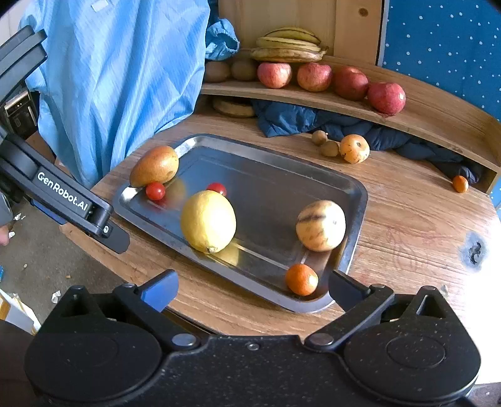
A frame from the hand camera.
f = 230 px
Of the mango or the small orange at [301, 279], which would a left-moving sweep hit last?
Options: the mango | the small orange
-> the mango
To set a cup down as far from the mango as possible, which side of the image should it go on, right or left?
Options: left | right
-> right
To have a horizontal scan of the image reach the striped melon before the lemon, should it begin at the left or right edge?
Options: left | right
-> right
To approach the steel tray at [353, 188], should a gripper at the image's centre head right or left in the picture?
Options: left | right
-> right
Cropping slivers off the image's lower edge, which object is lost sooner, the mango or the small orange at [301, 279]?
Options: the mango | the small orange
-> the small orange
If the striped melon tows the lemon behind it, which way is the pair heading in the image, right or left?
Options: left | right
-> right
